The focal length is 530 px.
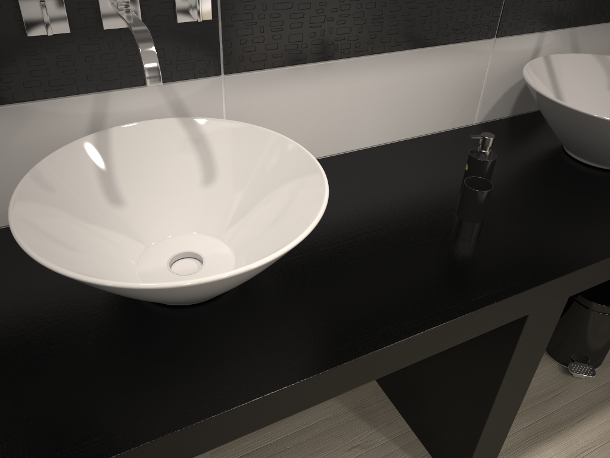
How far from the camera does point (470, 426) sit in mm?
1450

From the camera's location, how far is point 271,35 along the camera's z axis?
1.24 metres

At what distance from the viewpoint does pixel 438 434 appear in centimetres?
161

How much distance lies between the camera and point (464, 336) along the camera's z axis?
1.06m

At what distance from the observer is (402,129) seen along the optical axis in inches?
63.0

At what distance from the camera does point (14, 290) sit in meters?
1.02

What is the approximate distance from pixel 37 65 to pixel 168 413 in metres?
0.72

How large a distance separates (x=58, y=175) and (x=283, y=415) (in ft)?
2.03

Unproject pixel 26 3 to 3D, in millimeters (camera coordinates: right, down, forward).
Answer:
(-513, -383, 973)

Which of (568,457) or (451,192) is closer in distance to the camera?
(451,192)

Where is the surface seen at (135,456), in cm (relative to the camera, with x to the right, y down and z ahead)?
(-25, 36, 78)

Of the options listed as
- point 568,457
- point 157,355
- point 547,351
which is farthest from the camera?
point 547,351

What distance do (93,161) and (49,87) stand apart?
171mm

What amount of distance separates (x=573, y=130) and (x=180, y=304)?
3.65 ft

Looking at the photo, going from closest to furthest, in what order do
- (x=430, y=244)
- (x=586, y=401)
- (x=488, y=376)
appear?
(x=430, y=244), (x=488, y=376), (x=586, y=401)

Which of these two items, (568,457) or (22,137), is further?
(568,457)

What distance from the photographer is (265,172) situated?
113 cm

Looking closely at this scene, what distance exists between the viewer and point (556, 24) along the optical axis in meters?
1.67

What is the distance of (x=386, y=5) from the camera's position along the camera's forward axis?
1343 mm

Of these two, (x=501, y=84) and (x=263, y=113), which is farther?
(x=501, y=84)

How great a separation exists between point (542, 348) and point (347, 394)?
2.53ft

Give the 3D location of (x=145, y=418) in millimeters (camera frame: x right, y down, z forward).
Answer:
(-245, 317, 810)

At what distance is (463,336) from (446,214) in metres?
0.34
